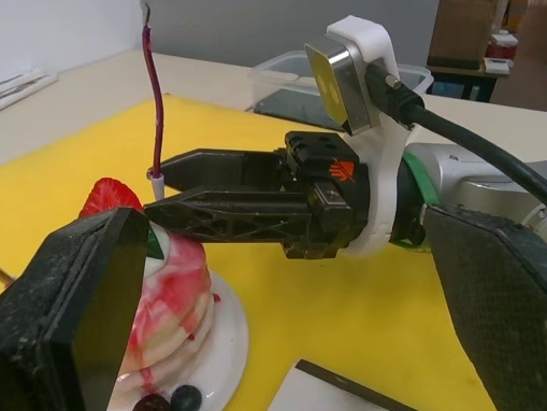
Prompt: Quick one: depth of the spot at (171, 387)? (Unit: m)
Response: 0.207 m.

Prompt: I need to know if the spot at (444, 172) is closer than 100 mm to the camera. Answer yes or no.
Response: No.

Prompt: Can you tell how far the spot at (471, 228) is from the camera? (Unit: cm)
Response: 8.3 cm.

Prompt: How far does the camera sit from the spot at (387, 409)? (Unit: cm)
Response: 21.5 cm.

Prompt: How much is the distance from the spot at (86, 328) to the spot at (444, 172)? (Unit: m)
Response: 0.189 m.

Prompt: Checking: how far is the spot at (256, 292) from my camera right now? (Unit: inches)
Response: 10.8 in.

